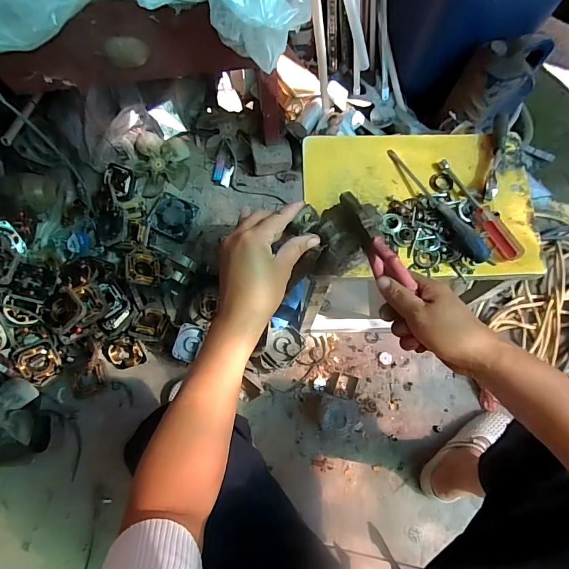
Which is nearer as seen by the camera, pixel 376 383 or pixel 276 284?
pixel 276 284

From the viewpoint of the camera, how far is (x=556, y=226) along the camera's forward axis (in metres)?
1.075

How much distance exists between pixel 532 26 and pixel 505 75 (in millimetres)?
130

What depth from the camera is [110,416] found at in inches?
34.21

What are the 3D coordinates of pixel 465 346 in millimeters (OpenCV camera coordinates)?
(160, 57, 350)

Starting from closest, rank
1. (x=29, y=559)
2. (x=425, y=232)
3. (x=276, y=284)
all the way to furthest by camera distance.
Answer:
(x=276, y=284) → (x=425, y=232) → (x=29, y=559)

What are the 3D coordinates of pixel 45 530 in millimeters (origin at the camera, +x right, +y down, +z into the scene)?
(-513, 527, 767)

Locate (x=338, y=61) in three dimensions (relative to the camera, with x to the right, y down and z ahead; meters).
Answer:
(0.142, -0.599, 1.127)

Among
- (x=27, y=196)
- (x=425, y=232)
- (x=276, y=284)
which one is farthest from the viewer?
(x=27, y=196)

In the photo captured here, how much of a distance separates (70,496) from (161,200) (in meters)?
0.744

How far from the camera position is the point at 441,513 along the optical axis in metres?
0.824

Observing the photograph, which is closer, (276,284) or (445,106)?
(276,284)

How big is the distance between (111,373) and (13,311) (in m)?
0.245

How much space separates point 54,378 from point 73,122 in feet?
2.185

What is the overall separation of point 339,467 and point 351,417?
0.129 meters

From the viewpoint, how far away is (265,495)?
440 millimetres

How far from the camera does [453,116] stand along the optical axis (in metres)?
1.030

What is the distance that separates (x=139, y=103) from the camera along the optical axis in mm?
1054

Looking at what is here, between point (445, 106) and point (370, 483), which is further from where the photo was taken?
point (445, 106)

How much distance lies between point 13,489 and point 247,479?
0.687 metres

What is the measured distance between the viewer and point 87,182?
3.614ft

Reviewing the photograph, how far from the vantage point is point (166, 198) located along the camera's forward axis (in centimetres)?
105.5

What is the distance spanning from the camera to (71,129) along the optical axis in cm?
104.0
